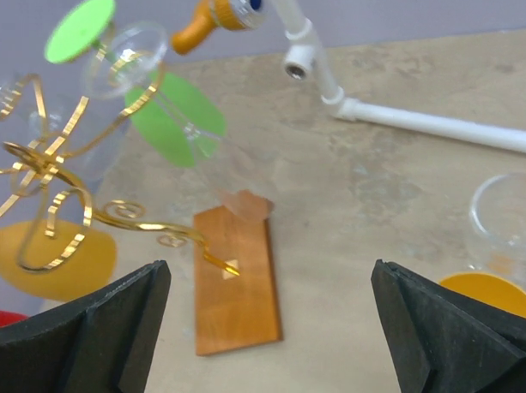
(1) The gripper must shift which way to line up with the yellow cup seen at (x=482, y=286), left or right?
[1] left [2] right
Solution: 2
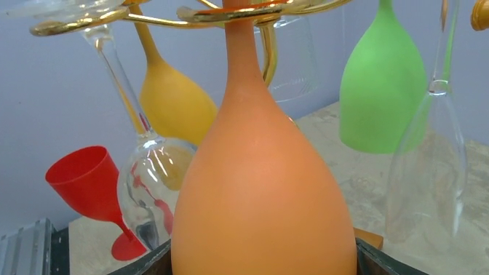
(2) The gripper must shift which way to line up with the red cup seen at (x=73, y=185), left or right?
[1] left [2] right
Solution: 1
